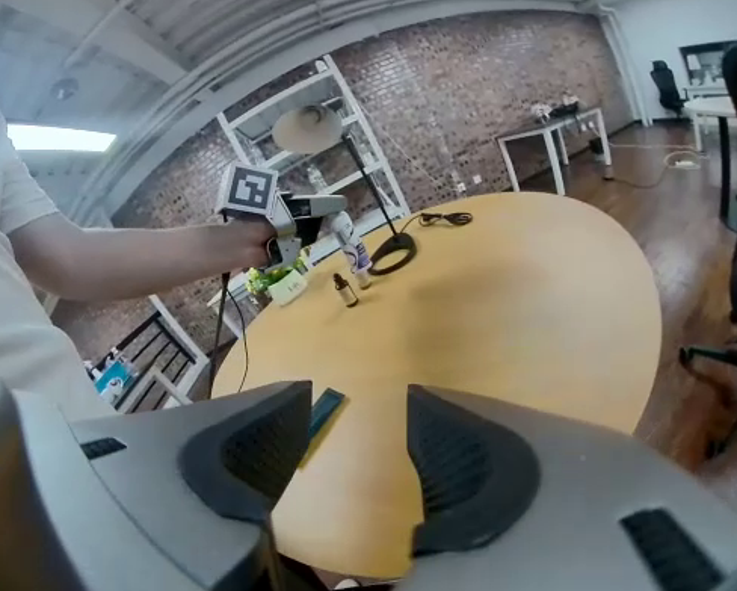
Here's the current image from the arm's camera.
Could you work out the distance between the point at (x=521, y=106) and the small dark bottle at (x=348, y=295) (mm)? 3436 mm
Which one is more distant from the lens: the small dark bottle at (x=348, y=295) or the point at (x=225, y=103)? the point at (x=225, y=103)
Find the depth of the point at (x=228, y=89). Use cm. 159.7 cm
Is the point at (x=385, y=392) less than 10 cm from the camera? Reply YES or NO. NO
